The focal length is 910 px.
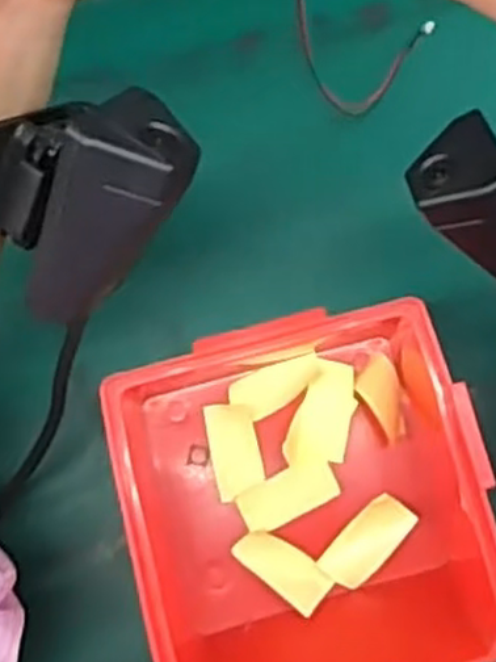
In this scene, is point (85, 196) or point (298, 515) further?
point (298, 515)

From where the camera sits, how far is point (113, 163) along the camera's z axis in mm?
236

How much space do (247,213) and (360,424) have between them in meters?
0.10

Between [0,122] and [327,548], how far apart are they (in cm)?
21.9

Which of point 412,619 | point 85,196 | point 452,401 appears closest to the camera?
point 85,196

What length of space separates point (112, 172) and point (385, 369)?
0.18 metres

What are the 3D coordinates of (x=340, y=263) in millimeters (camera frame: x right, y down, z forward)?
(41, -30, 405)

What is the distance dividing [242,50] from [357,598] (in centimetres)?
24.1

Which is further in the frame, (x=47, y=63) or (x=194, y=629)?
(x=194, y=629)

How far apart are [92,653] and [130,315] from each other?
137mm

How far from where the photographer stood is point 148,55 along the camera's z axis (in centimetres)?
40.0

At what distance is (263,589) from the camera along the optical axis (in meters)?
0.38

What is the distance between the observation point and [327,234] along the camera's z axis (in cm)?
40.3

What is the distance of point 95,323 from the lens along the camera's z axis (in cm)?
38.6

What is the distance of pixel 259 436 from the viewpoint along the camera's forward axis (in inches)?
15.02

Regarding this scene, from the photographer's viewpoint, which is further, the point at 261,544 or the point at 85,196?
the point at 261,544

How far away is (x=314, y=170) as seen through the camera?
15.69 inches

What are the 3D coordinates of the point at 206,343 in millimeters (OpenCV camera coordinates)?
(-15, 4, 331)

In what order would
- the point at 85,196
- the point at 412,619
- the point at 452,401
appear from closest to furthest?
the point at 85,196 < the point at 452,401 < the point at 412,619

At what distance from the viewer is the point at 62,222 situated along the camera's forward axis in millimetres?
255

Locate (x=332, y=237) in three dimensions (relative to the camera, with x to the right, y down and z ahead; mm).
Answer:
(38, -42, 403)

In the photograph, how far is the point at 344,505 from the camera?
379mm
